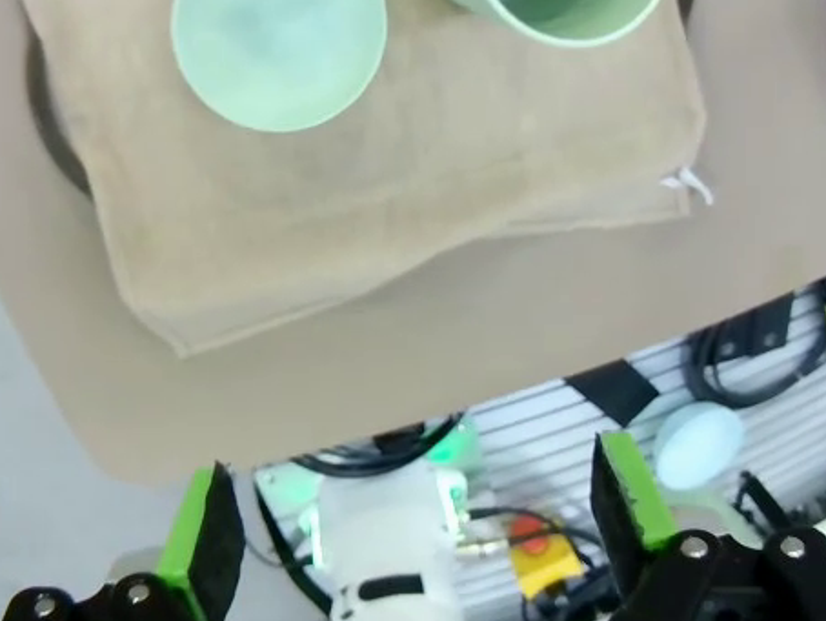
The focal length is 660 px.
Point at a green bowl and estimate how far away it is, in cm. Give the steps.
Position in the image: (279, 13)
Opposite edges: (171, 24), (386, 24)
Apparent span = 386 - 171 = 215 px
Real span: about 12.3 cm
Depth = focal length * real span / apparent span = 660 * 12.3 / 215 = 37.8 cm
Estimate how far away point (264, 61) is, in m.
0.370
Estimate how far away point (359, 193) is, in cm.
42.6
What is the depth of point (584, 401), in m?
0.733
